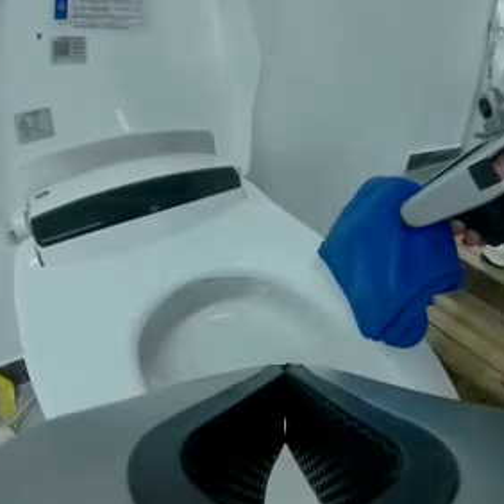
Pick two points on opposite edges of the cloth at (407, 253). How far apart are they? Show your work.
True size ≈ 10.7 cm
Endpoints: (341, 289), (452, 230)
Size in the image = sqrt((452 - 341)^2 + (289 - 230)^2) = 126 px
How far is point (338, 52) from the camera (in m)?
0.715
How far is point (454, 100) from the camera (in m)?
1.362
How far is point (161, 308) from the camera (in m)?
0.309
